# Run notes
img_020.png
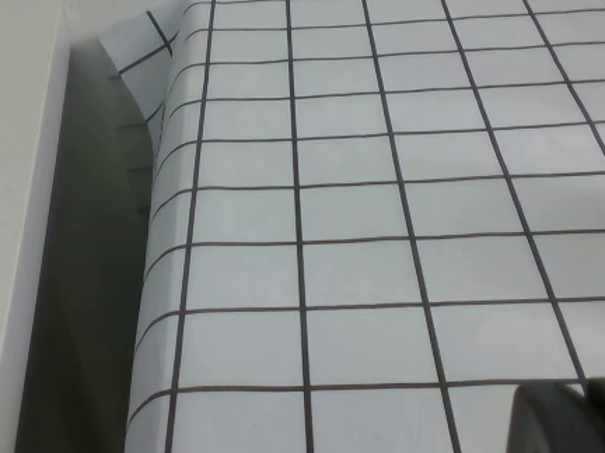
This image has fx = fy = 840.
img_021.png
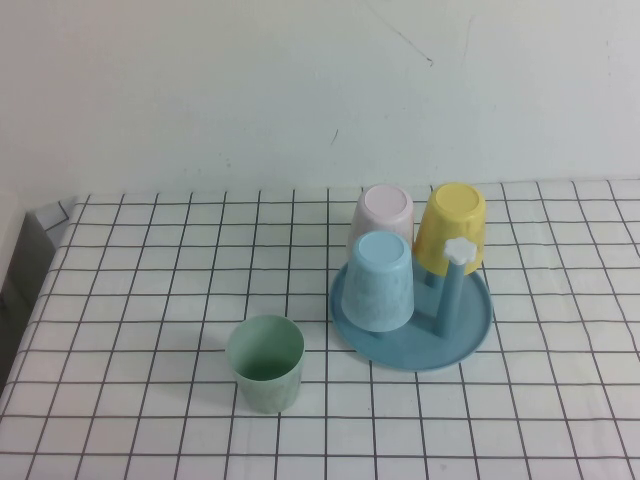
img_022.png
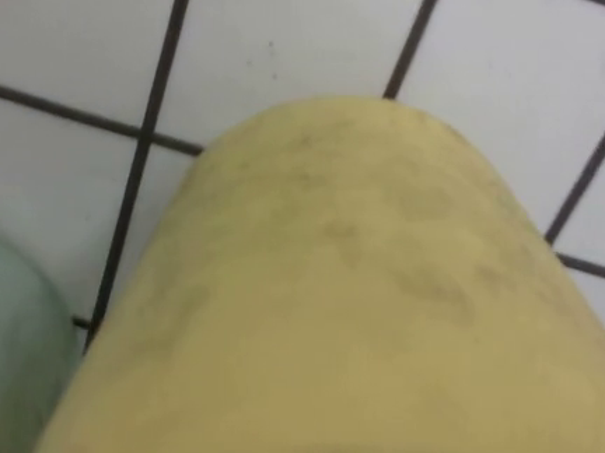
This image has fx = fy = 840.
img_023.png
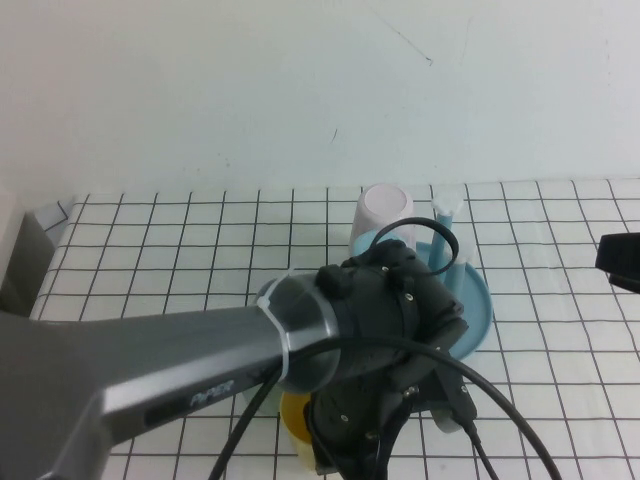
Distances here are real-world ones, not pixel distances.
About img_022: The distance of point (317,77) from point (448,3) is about 2.6 centimetres.
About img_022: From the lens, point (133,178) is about 16.7 centimetres away.
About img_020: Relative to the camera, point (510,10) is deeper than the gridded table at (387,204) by 13.7 centimetres.
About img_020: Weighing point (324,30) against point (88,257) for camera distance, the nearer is point (324,30).
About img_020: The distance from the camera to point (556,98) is 44.7 centimetres.
